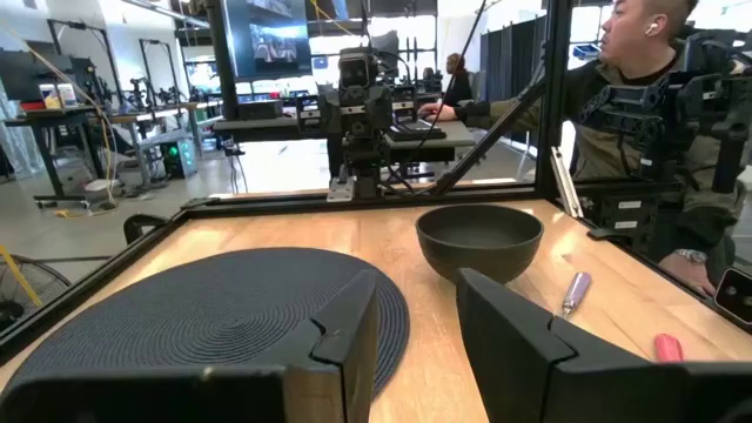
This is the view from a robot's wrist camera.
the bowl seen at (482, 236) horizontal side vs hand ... right
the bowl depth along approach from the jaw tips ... 37.1 cm
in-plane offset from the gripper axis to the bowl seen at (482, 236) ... right 12.6 cm / down 14.4 cm
